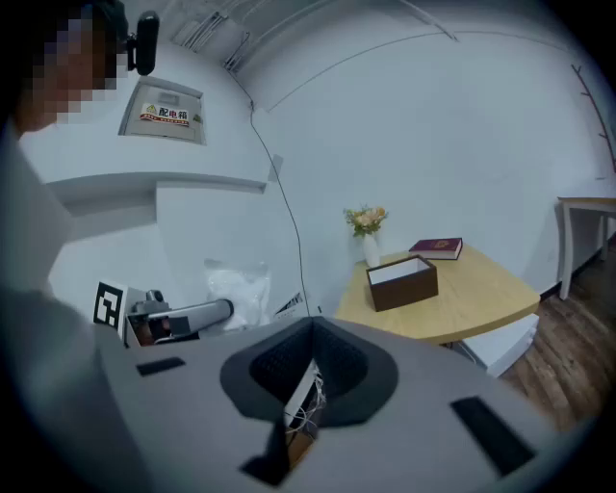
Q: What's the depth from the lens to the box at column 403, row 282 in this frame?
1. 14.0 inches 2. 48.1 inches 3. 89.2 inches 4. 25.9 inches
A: 1. 14.0 inches
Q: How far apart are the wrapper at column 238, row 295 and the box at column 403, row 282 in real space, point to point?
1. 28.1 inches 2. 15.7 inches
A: 2. 15.7 inches
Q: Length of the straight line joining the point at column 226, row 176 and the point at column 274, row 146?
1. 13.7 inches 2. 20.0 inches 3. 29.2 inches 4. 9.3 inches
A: 2. 20.0 inches
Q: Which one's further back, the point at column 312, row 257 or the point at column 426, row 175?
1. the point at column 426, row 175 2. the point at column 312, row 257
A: 2. the point at column 312, row 257
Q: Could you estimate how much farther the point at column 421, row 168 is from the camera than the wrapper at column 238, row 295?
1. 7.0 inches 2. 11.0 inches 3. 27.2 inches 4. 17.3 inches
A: 4. 17.3 inches
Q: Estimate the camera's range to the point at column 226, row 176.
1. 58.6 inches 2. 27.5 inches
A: 2. 27.5 inches
